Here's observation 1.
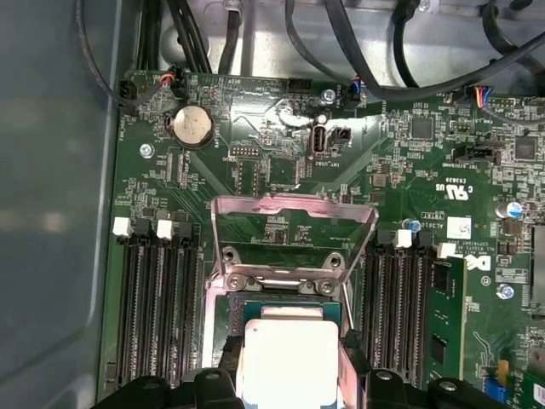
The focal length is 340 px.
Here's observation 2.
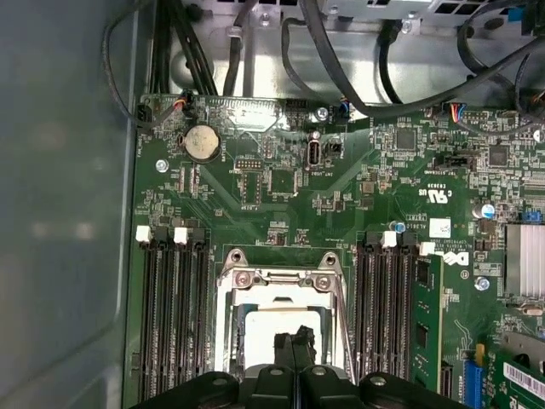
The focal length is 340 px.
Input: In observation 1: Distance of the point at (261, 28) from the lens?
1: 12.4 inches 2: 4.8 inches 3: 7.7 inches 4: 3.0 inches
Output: 3
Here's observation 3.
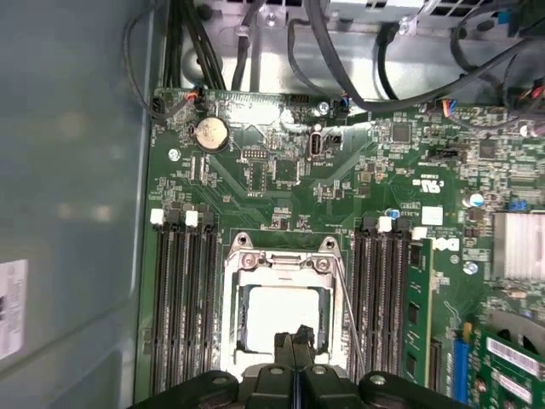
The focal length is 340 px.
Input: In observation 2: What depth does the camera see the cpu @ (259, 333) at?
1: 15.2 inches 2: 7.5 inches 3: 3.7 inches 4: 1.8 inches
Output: 2
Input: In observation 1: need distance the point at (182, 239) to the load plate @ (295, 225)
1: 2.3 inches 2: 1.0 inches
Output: 1
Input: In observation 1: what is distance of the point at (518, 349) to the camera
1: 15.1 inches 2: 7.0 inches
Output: 2
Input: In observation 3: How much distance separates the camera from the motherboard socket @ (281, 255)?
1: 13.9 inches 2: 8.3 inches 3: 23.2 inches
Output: 2
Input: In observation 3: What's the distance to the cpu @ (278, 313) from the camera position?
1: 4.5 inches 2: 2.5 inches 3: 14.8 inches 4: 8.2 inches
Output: 4
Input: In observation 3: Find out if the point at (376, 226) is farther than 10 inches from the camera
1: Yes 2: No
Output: 2
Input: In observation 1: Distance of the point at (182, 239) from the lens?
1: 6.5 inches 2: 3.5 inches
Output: 1
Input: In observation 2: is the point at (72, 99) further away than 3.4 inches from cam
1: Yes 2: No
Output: 1
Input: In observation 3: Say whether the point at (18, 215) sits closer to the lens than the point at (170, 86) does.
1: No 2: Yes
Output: 2
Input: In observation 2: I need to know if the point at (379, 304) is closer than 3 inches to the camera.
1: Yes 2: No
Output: 2
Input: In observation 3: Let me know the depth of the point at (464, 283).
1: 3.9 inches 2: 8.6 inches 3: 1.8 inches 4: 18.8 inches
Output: 2
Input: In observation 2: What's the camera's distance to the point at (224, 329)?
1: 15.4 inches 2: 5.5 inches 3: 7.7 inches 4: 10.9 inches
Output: 3
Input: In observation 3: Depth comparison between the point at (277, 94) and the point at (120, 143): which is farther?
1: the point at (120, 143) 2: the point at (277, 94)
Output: 2
